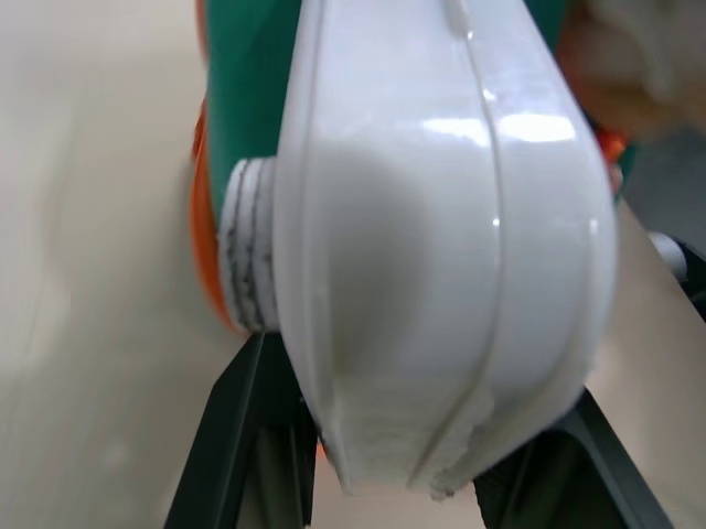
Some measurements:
Q: what is distance of the spot at (393, 443) to the camera
1) 2.5 inches 2) 1.4 inches
A: 1
Q: I want to know how far the spot at (481, 472) is from the camera.
1) 2.7 inches 2) 1.0 inches 3) 1.6 inches
A: 1
Q: Looking at this photo, what's the depth of the spot at (512, 474)?
1) 2.6 inches 2) 1.7 inches
A: 1
Q: Is the spot at (214, 391) nearer the camera than the spot at (2, 447), or is it the reverse?
1) the spot at (2, 447) 2) the spot at (214, 391)
A: 2
Q: Report the depth value at the spot at (417, 65).
1) 2.2 inches 2) 0.5 inches 3) 1.0 inches
A: 1
Q: what is distance of the spot at (408, 461) to the camera
1) 1.3 inches 2) 5.5 inches 3) 2.6 inches 4) 0.6 inches
A: 3
Q: If you stretched a string from the spot at (512, 474) straight to the spot at (408, 461), how long would it be? Answer in inches.
A: 0.6 inches.
